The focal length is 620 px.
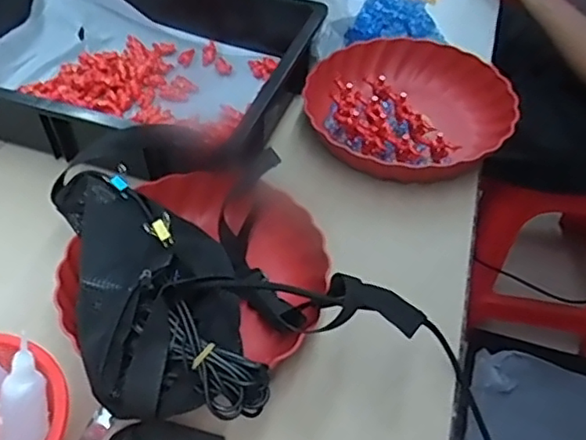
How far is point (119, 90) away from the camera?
2.592 feet

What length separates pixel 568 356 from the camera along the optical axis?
1.235m

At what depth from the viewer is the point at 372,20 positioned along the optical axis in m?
0.853

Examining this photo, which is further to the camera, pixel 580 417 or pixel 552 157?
pixel 580 417

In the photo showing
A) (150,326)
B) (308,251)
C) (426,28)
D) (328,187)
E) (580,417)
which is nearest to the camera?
(150,326)

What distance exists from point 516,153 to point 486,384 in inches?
19.97

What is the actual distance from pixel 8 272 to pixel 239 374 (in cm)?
37.4

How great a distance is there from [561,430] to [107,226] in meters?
1.029

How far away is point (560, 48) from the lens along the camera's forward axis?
2.983 feet

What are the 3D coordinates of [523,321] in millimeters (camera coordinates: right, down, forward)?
(466, 205, 1270)

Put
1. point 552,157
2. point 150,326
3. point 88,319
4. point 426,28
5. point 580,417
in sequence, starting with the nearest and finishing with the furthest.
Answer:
point 150,326 → point 88,319 → point 426,28 → point 552,157 → point 580,417

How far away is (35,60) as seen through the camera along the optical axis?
840 millimetres

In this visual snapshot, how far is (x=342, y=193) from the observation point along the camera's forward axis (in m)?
0.710

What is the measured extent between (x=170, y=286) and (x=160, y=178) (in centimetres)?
23.2

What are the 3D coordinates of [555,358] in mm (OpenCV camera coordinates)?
(520, 274, 1243)

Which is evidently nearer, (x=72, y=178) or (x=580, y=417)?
(x=72, y=178)

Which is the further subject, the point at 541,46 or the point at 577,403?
the point at 577,403

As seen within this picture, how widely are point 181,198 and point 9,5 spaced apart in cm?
43.4

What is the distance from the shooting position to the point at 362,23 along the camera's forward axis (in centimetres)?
85.0

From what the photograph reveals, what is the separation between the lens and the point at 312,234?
23.26 inches

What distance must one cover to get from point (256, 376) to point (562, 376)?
99.2 centimetres

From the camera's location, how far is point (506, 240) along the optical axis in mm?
1141

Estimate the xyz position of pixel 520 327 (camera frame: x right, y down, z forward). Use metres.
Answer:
(0.462, 0.218, 1.271)
